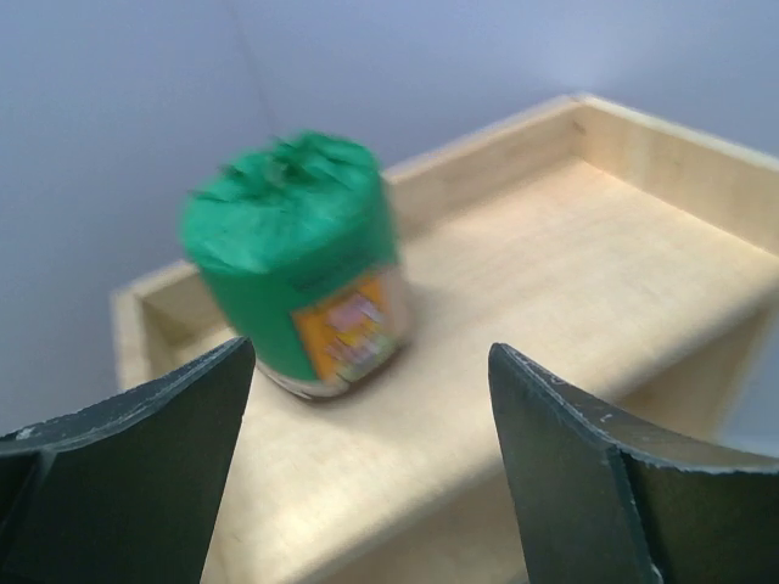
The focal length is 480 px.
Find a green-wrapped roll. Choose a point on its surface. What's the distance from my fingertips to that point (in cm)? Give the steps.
Where the fingertips would meet: pixel (368, 351), depth ≈ 14.9 cm
Green-wrapped roll: pixel (293, 260), depth ≈ 21.2 cm
Forward = object depth - fingertip depth = 21.2 - 14.9 = 6.3 cm
Right of the fingertips ≈ -3.6 cm
Down from the fingertips ≈ -3.3 cm
Total distance = √(forward² + right² + down²) = √(6.3² + (-3.6)² + (-3.3)²) = 8.0 cm
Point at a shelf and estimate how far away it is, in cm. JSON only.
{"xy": [584, 280], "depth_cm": 31.7}
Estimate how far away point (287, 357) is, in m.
0.249
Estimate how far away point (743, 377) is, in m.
0.370
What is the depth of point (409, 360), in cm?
29.4
